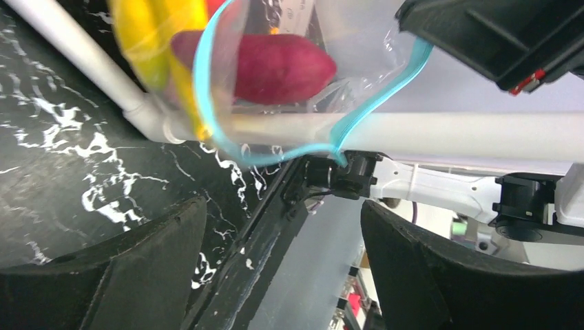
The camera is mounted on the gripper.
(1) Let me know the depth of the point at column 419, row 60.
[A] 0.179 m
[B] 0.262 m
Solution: A
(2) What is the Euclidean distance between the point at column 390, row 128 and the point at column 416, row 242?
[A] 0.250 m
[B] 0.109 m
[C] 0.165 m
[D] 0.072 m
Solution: B
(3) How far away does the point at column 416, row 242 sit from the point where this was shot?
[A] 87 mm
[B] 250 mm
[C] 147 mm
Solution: A
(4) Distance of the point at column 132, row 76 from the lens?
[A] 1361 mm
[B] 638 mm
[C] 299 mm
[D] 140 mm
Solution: C
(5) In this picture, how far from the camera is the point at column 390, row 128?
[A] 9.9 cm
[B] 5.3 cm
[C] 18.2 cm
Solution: C
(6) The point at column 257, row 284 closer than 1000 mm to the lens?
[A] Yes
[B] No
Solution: A
